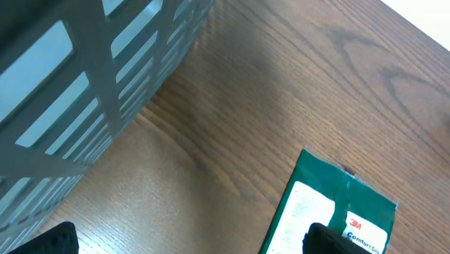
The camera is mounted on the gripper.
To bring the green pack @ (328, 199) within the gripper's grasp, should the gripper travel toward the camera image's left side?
no
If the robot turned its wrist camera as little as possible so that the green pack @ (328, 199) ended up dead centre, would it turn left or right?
right
